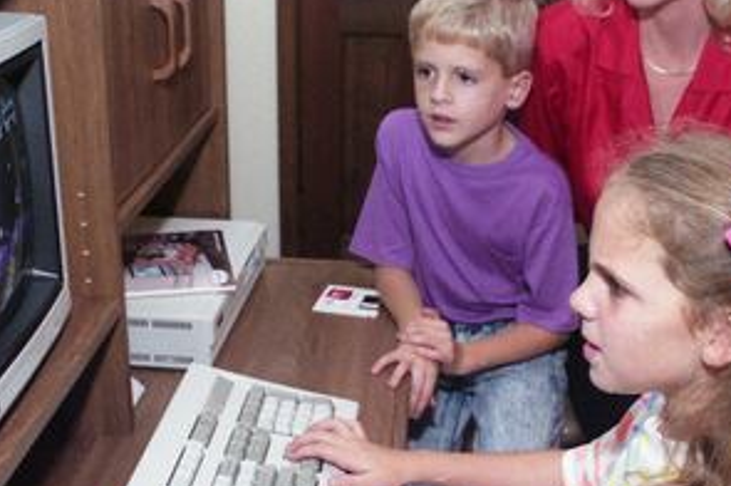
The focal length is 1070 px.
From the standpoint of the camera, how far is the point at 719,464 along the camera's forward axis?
909 mm

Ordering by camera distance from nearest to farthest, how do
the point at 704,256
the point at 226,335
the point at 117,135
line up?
the point at 704,256 < the point at 117,135 < the point at 226,335

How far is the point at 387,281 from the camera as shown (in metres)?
1.63

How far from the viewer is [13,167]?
1.01 metres

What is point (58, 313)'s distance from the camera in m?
1.08

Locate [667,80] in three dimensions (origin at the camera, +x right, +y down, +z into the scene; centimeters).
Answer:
(48, -26, 167)

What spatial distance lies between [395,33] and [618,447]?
1.68 m

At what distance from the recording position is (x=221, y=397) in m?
1.24

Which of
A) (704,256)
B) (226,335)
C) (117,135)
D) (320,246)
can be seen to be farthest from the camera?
(320,246)

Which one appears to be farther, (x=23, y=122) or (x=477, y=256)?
(x=477, y=256)

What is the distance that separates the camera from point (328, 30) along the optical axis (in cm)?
266

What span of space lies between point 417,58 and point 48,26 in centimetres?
64

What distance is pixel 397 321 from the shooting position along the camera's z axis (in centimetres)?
157

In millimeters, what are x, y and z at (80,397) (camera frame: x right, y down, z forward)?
(-331, 180, 1252)

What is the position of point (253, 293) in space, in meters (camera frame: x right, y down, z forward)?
(-0.17, 0.08, 1.69)

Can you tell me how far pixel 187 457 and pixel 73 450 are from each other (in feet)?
0.64

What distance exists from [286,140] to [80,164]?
1.65 m

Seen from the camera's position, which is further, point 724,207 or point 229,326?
point 229,326

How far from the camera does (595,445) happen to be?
3.94ft

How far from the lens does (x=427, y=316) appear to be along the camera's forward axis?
60.4 inches

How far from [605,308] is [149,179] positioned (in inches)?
24.5

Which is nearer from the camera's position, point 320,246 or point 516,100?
point 516,100

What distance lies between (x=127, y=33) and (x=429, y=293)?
682 mm
